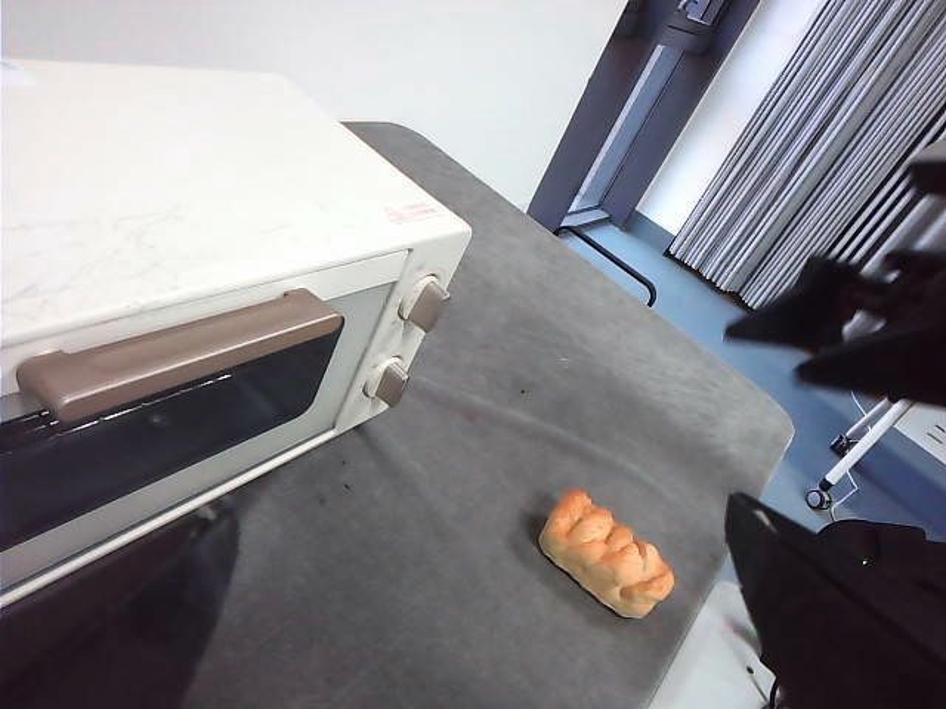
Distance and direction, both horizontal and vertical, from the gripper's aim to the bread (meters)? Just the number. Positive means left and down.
(-0.092, 0.250)
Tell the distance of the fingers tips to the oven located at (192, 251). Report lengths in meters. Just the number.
0.232
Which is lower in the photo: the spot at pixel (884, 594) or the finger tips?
the spot at pixel (884, 594)
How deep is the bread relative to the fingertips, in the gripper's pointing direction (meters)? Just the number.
0.320
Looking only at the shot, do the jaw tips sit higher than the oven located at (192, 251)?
no
